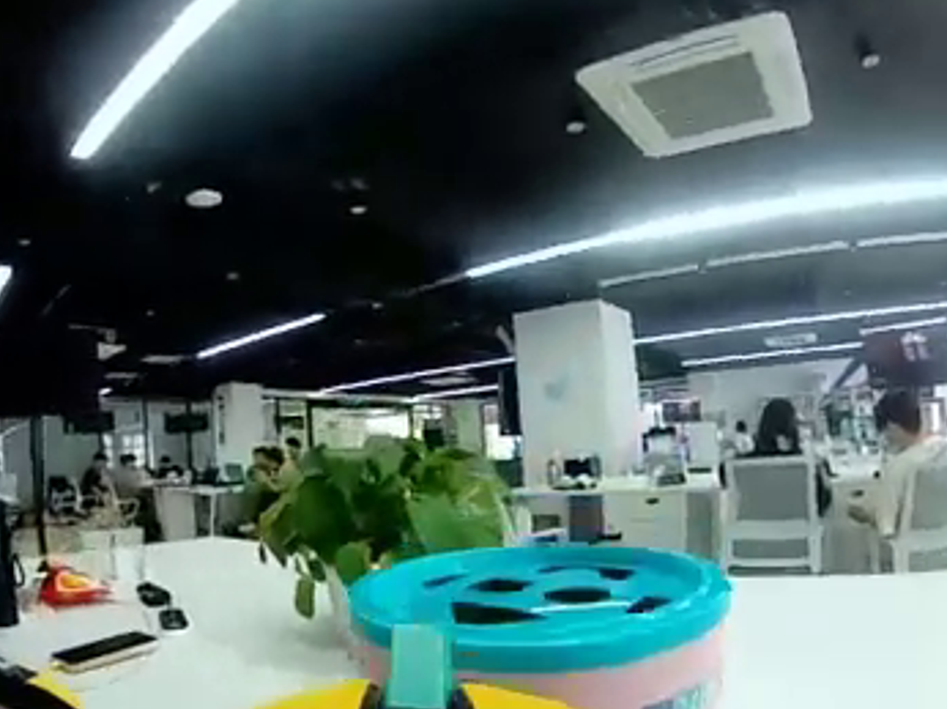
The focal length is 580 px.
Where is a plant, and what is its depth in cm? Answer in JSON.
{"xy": [392, 499], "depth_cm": 72.7}
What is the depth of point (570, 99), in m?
2.430
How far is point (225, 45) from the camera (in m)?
2.008
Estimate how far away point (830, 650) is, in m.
0.508
